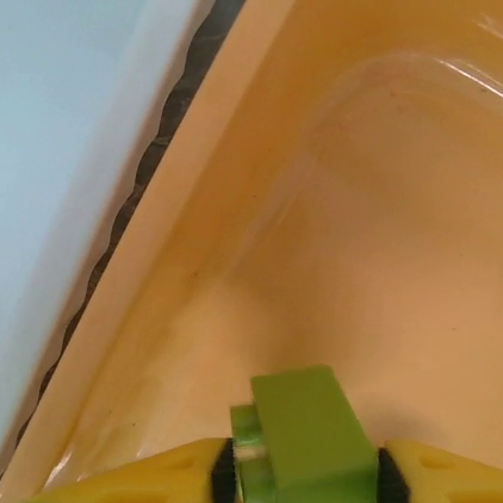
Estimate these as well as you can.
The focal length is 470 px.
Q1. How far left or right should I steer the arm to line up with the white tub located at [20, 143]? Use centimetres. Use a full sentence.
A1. Laterally, the white tub located at [20, 143] lies away from the gripper tips by 7.2 cm left.

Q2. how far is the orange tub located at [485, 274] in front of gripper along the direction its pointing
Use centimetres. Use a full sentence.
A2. The forward offset of the orange tub located at [485, 274] from the gripper's fingertips along the approach axis is 5.7 cm.

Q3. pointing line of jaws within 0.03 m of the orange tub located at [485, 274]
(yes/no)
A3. No

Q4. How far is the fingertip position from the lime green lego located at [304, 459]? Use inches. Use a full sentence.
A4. The lime green lego located at [304, 459] is located 0.4 in from the end effector's fingertips.

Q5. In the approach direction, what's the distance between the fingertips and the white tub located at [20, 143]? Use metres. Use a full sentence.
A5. Looking down the gripper's axis, the fingertips are behind the white tub located at [20, 143] by 0.050 m.

